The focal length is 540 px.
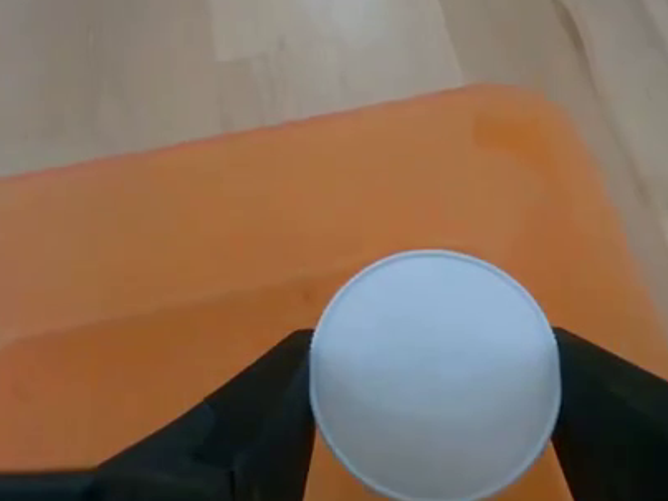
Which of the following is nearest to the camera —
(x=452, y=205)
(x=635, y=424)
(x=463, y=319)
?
(x=635, y=424)

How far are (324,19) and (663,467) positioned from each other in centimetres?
20.6

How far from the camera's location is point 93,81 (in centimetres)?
21.9

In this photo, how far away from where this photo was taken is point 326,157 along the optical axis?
19.2 cm

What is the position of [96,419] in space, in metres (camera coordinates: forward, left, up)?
(0.162, 0.069, -0.050)

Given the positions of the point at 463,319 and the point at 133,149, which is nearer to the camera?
the point at 463,319

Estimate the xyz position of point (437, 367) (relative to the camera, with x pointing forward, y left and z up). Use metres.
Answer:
(0.091, -0.018, -0.020)

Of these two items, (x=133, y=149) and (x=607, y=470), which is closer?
(x=607, y=470)

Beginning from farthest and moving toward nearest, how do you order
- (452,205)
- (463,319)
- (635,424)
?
1. (452,205)
2. (463,319)
3. (635,424)

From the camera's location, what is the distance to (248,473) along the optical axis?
0.064 meters

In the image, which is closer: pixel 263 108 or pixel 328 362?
pixel 328 362

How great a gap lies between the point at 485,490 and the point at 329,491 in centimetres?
7.3

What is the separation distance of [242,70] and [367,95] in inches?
2.01

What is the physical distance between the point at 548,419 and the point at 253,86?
16.8 centimetres

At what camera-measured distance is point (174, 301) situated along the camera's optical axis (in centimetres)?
17.5

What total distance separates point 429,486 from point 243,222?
119mm

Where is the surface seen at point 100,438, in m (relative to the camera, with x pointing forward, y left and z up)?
(0.160, 0.067, -0.055)

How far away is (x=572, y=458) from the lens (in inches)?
3.49

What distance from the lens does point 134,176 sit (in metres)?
0.197

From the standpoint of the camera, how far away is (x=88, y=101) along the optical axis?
0.706 feet

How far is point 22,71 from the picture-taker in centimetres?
22.5

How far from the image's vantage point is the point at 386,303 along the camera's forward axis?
0.313 feet

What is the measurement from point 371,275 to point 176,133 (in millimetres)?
133
